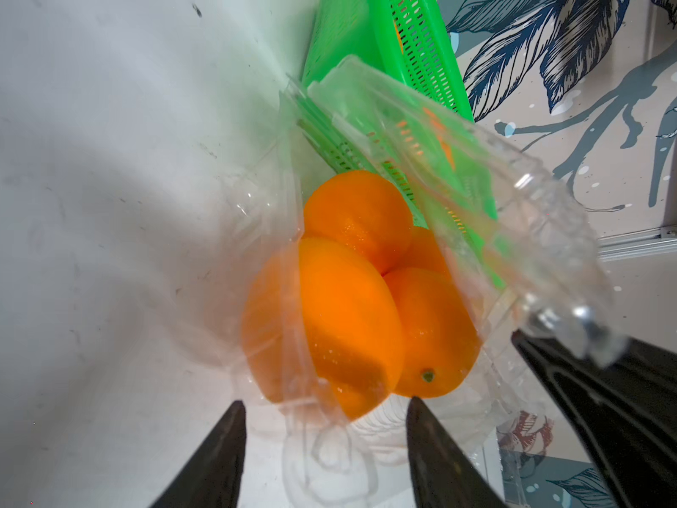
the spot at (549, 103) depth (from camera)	0.497 m
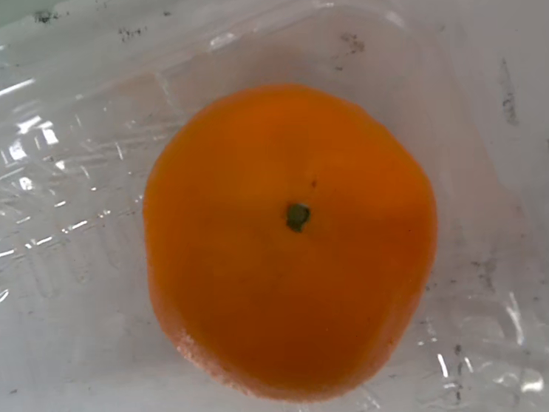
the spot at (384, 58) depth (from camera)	0.168 m
